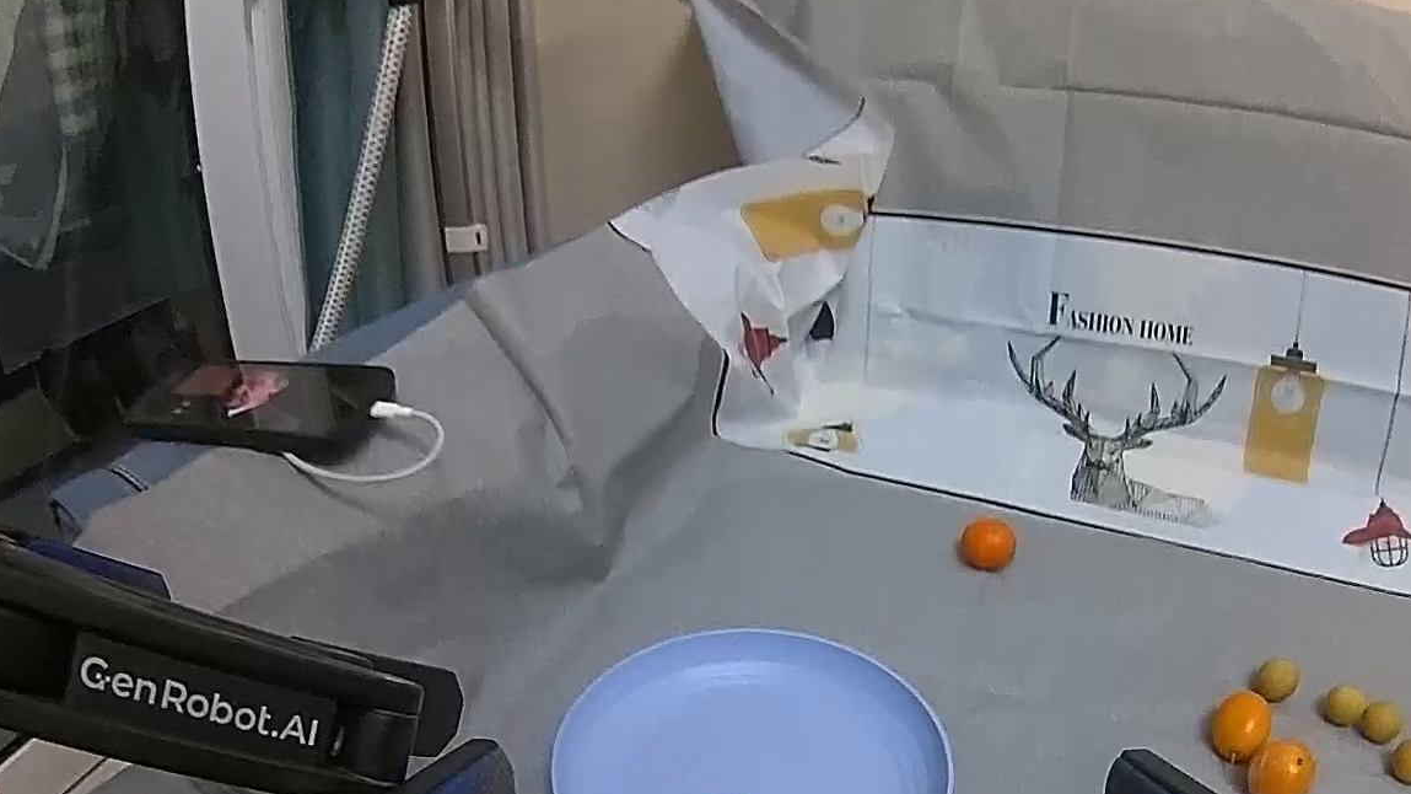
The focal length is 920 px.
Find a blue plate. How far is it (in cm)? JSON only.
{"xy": [802, 729], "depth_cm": 47.8}
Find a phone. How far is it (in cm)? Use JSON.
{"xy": [283, 407], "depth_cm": 42.1}
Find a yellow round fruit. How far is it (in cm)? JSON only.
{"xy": [1272, 679], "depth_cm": 50.3}
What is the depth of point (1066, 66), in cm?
67.7
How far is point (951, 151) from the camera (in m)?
0.734
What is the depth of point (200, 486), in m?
0.375
